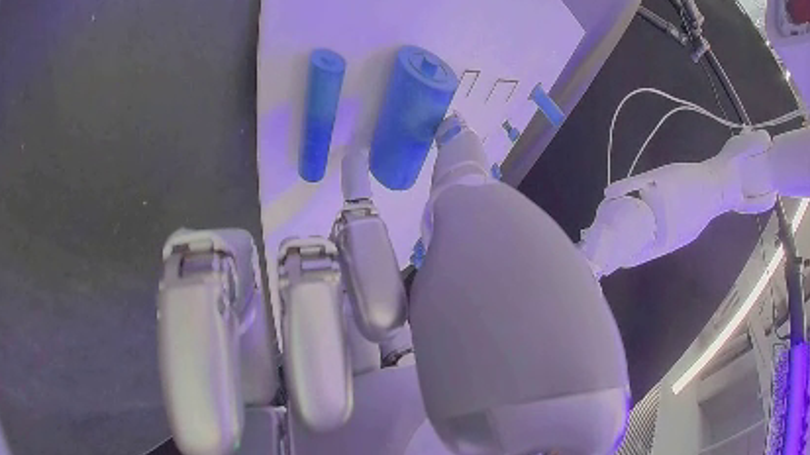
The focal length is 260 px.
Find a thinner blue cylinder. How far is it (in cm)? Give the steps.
Pixel: (322, 112)
Endpoints: (312, 182), (329, 49)
Size in pixels = sqrt((329 - 312)^2 + (182 - 49)^2) = 134 px
True size ≈ 5.0 cm
Depth = focal length * true size / size in pixels = 260 * 5.0 / 134 = 9.7 cm
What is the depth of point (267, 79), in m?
0.085
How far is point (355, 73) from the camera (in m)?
0.114
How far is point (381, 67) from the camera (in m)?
0.122
